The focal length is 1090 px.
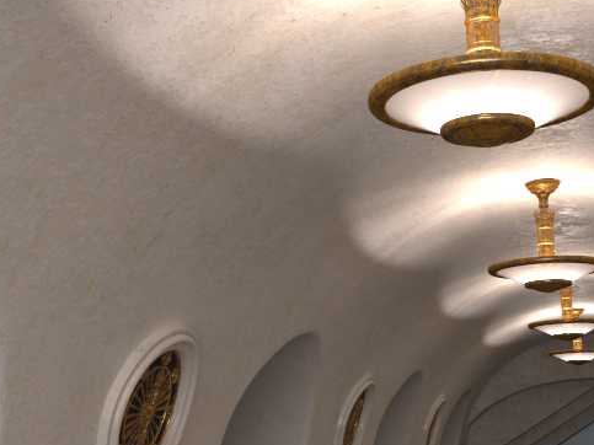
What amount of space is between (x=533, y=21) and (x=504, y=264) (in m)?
3.48

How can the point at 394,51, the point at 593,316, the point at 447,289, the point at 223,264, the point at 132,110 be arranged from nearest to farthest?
the point at 132,110 → the point at 394,51 → the point at 223,264 → the point at 447,289 → the point at 593,316

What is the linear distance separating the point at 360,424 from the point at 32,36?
32.0 ft

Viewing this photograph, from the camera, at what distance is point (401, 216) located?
9230mm

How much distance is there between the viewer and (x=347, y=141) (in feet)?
23.1

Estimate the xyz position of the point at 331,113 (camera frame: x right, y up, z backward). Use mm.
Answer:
(207, 646, -6508)

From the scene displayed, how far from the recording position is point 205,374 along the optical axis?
319 inches

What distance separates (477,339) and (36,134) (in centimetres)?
1380

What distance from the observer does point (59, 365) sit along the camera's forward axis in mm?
6038

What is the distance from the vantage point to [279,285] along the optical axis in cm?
855

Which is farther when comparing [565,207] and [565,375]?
[565,375]

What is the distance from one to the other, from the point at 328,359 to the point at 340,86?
5300 mm

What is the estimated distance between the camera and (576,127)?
7.67m

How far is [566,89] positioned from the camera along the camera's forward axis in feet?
14.4

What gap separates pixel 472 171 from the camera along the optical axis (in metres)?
8.68

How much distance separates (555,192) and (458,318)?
5572 mm

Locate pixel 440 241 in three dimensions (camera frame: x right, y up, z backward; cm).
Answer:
(142, -19, -1066)

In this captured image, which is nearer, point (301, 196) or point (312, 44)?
point (312, 44)

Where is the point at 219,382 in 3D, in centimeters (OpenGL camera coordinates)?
(-60, -124, -843)

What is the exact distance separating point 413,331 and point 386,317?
1.69 meters

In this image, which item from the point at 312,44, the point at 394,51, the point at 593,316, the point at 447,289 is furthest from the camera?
the point at 593,316

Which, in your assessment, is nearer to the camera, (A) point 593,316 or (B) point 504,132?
(B) point 504,132

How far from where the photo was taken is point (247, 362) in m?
8.86
